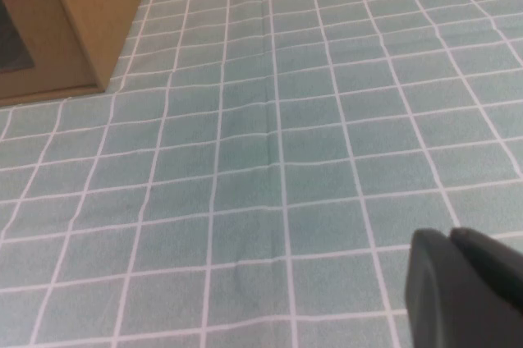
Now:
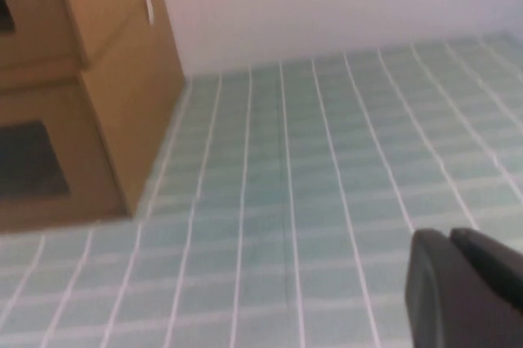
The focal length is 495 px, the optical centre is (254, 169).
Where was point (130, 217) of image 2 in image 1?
[102, 91]
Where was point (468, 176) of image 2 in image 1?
[463, 45]
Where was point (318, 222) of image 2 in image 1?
[303, 94]
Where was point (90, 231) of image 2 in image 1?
[62, 103]
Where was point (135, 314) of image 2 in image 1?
[111, 187]
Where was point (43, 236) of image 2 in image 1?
[11, 112]
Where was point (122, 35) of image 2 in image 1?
out of view
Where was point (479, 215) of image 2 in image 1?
[472, 84]
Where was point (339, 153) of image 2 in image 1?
[327, 22]
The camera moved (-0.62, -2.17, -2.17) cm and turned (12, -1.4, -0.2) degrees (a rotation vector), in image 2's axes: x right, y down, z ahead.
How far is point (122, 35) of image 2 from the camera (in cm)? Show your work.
Match in image 1: out of view, so can't triangulate
Estimated depth ≈ 51.3 cm
